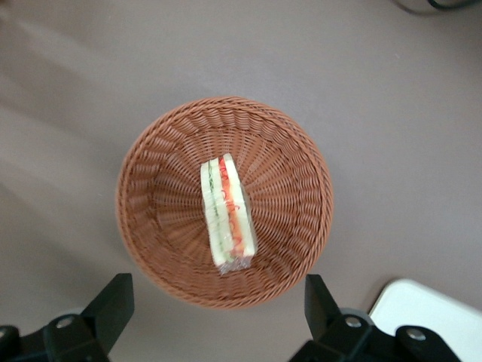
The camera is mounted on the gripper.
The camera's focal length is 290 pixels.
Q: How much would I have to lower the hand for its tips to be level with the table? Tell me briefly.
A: The drop is 28.4 centimetres.
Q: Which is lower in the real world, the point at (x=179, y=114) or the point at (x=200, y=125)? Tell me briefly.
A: The point at (x=200, y=125) is lower.
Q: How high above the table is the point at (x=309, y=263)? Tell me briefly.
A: Its height is 5.9 centimetres.
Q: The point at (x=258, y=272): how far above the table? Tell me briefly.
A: Its height is 2.7 centimetres.
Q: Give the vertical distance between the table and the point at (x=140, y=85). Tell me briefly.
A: It's 0.0 centimetres up.
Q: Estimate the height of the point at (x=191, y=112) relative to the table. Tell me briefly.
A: Its height is 5.8 centimetres.
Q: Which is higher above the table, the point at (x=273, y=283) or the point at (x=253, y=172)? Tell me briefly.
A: It's the point at (x=273, y=283).
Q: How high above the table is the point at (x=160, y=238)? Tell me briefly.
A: It's 1.8 centimetres up.
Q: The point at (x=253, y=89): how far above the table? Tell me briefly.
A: Its height is 0.0 centimetres.
